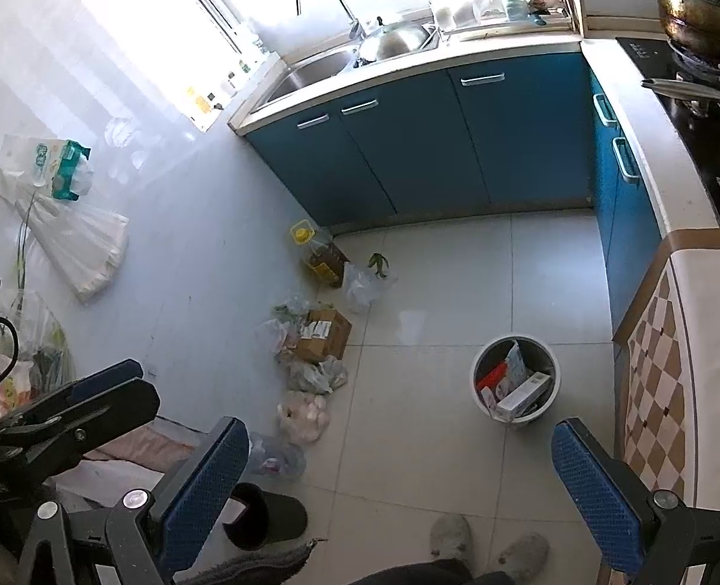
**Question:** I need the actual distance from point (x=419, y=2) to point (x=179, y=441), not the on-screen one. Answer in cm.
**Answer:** ~171.6 cm

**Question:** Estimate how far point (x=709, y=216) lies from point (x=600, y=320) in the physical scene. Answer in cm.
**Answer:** ~80.1 cm

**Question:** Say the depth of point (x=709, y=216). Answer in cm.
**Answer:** ~34.1 cm

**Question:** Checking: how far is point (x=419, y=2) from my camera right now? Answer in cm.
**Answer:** ~102.8 cm

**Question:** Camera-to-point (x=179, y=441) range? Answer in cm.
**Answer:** ~98.6 cm

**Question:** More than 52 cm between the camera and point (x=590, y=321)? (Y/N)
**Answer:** Y

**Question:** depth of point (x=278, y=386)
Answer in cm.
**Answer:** ~141.8 cm

